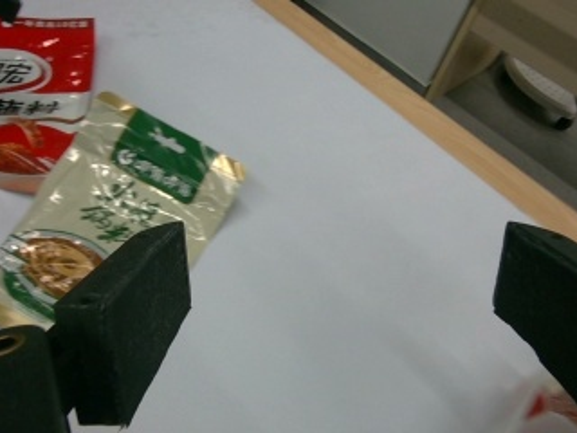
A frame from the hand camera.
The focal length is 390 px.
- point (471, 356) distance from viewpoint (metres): 0.283
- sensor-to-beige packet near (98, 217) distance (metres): 0.286
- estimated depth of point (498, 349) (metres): 0.290
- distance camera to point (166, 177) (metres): 0.311
